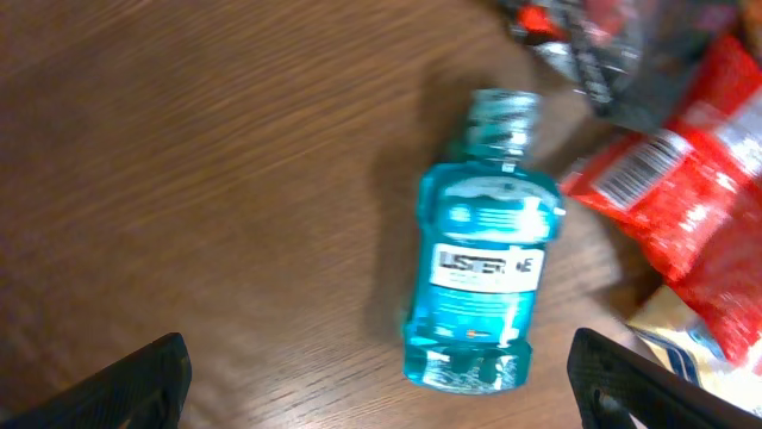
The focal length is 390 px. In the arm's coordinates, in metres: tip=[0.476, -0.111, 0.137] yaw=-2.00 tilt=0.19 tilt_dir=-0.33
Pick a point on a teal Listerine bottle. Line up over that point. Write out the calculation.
Teal Listerine bottle: pixel (491, 206)
Spot straight below the gripper: (384, 208)
Offset right in the picture ~ 0.053 m
Offset up in the picture ~ 0.012 m
Picture right, in the arm's axes = (cos(yaw), sin(yaw)) = (cos(-2.00), sin(-2.00)) = (-0.416, -0.909)
Picture up, in the arm's axes = (-sin(yaw), cos(yaw)) = (0.909, -0.416)
Move = offset right * picture right + offset up * picture up = 0.053 * (-0.416, -0.909) + 0.012 * (0.909, -0.416) = (-0.011, -0.053) m
Goal = tip + move = (0.476, -0.111) + (-0.011, -0.053) = (0.465, -0.164) m
Distance to move = sqrt((-0.011)**2 + (-0.053)**2) = 0.054 m
Already lined up (within 0.02 m)? 0.054 >= 0.02, so no
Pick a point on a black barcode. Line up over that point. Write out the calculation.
Black barcode: pixel (636, 173)
Spot straight below the gripper: (384, 208)
Offset right in the picture ~ 0.129 m
Offset up in the picture ~ 0.028 m
Picture right, in the arm's axes = (cos(yaw), sin(yaw)) = (cos(-2.00), sin(-2.00)) = (-0.416, -0.909)
Picture up, in the arm's axes = (-sin(yaw), cos(yaw)) = (0.909, -0.416)
Move = offset right * picture right + offset up * picture up = 0.129 * (-0.416, -0.909) + 0.028 * (0.909, -0.416) = (-0.028, -0.129) m
Goal = tip + move = (0.476, -0.111) + (-0.028, -0.129) = (0.448, -0.240) m
Distance to move = sqrt((-0.028)**2 + (-0.129)**2) = 0.132 m
Already lined up (within 0.02 m)? 0.132 >= 0.02, so no
